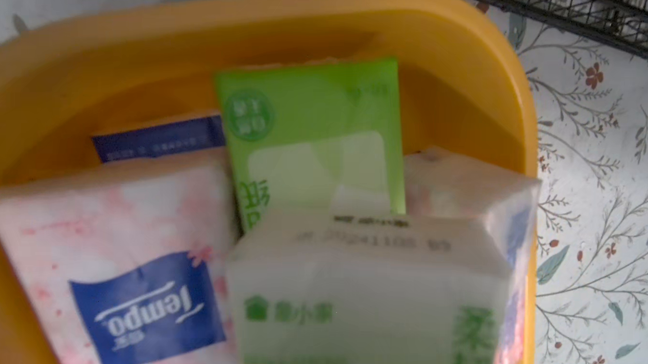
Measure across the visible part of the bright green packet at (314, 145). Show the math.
Physical size ≈ 4.8 cm
Opposite edges: (229, 152), (401, 138)
Apparent size = √((401 - 229)² + (152 - 138)²) = 173 px
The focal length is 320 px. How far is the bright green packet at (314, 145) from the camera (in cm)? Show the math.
Depth = focal length · physical size / apparent size = 320 · 4.8 / 173 = 8.9 cm
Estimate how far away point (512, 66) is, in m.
0.098
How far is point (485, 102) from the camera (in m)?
0.112
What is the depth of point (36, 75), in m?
0.066
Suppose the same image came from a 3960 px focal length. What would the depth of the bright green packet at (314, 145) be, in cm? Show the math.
Depth = focal length · physical size / apparent size = 3960 · 4.8 / 173 = 109.9 cm
